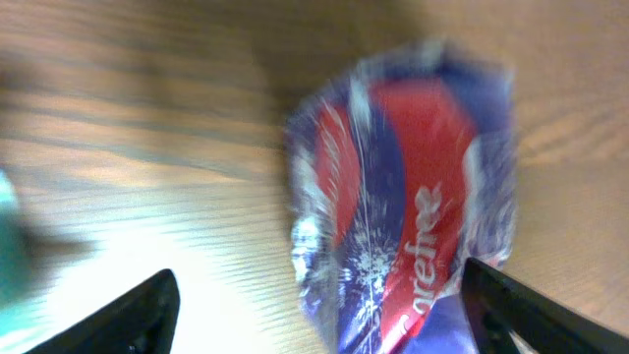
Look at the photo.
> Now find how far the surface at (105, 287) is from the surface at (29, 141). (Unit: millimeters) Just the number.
85
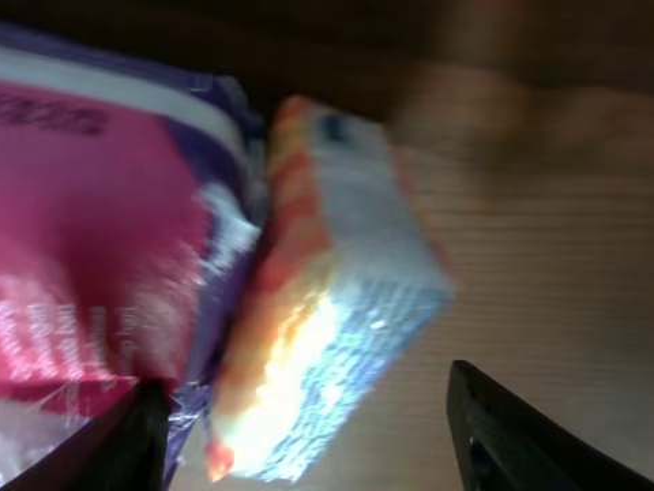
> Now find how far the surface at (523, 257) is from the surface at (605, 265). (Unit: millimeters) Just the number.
25
